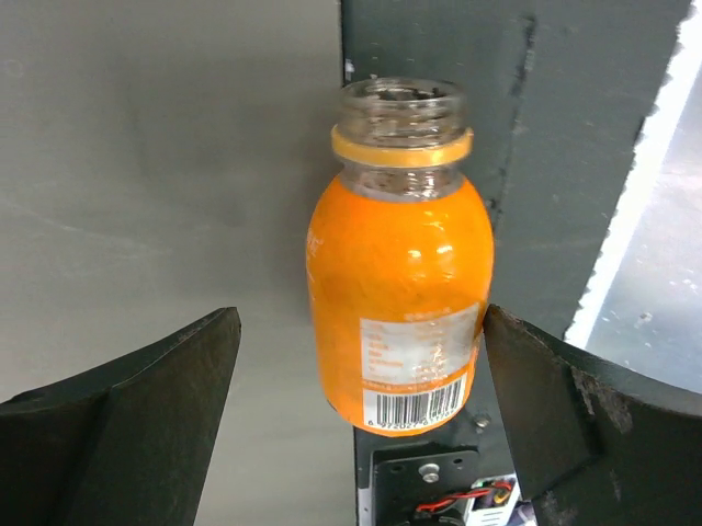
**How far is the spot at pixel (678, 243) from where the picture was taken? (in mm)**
about 200 millimetres

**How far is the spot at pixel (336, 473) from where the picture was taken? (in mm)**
about 290 millimetres

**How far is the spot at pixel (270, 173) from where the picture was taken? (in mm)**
about 161 millimetres

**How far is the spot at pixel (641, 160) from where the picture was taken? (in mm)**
about 171 millimetres

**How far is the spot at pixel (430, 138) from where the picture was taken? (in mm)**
about 109 millimetres

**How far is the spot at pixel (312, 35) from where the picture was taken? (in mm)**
about 136 millimetres

